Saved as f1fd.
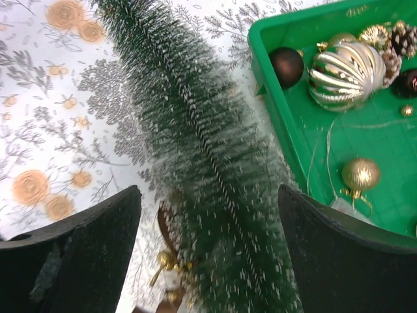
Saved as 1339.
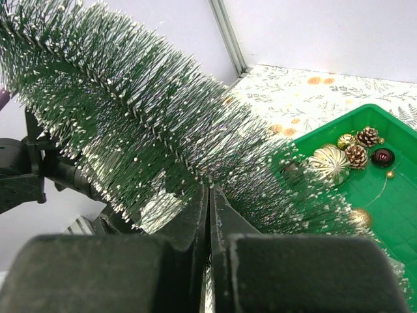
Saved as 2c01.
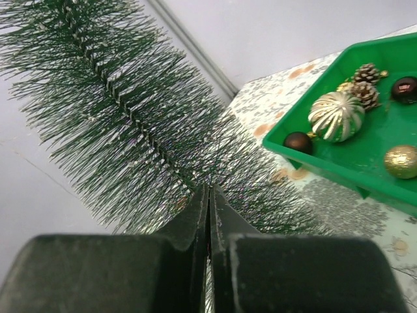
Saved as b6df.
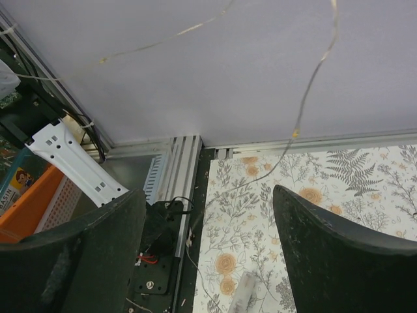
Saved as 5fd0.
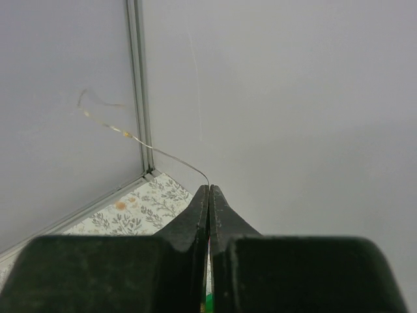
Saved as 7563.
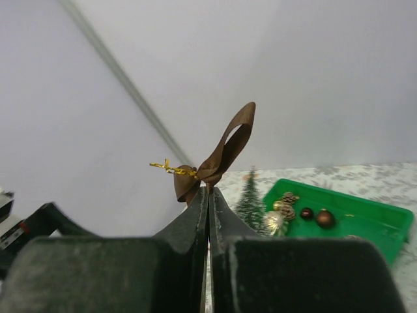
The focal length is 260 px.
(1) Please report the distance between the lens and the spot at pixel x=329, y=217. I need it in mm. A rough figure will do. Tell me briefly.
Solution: 648 millimeters from the camera.
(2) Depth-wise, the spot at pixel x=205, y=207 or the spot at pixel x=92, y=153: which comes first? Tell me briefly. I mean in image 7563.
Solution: The spot at pixel x=205, y=207 is the nearer one.
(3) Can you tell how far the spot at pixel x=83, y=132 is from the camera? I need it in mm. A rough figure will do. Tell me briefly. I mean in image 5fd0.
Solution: 669 millimeters, roughly.
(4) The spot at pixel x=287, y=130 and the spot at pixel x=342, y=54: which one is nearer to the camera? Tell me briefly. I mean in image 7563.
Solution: Going with the spot at pixel x=342, y=54.
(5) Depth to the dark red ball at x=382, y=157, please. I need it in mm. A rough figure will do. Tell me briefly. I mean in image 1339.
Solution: Maybe 461 millimeters.
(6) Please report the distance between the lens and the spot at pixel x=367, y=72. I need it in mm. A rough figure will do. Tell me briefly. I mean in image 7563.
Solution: It's about 589 millimeters away.
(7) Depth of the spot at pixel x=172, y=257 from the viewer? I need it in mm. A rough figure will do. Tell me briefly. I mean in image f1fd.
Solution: The spot at pixel x=172, y=257 sits about 255 millimeters away.
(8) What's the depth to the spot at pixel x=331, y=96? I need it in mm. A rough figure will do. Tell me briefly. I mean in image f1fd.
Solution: The spot at pixel x=331, y=96 sits about 271 millimeters away.
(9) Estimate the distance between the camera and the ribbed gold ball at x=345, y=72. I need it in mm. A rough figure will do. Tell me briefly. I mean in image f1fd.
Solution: 257 millimeters, roughly.
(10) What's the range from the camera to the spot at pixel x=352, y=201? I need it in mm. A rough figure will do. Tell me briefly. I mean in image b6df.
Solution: About 503 millimeters from the camera.
